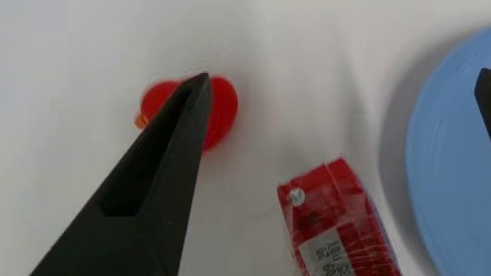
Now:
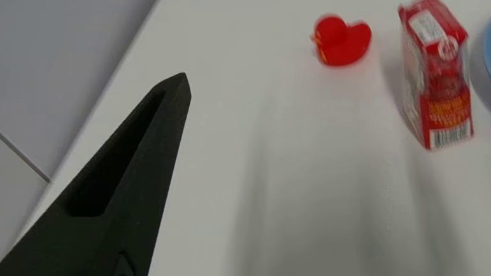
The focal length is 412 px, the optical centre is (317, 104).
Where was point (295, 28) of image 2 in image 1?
[117, 56]
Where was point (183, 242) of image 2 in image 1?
out of view
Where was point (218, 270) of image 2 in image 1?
out of view
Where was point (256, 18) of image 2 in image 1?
[52, 26]
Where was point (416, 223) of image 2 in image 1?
out of view
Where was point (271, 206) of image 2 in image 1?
out of view
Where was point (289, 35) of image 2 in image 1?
[108, 70]
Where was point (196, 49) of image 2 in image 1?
out of view
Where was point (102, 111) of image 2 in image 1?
out of view
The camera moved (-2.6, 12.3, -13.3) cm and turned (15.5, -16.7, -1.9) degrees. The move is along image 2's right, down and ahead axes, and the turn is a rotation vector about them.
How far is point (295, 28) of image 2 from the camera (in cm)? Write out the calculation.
Match in image 1: (117, 56)
Lens distortion: small
Corrected for the turn = (117, 56) rotated by (-15.5, 16.7, 1.9) degrees = (250, 164)
Parallax in y = 164 − 28 = 136 px
Pixels from centre = 164 − 104 = 60 px
Depth = (focal length × move down − pixels from centre × move ahead) ÷ parallax = (412 × 12.3 − 60 × (-13.3)) ÷ 136 = (5067.6 − (-798)) ÷ 136 = 5865.6 ÷ 136 = 43.1 cm
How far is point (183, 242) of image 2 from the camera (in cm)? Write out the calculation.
Match in image 1: out of view, so can't triangulate
Depth by eye ≈ 26.8 cm
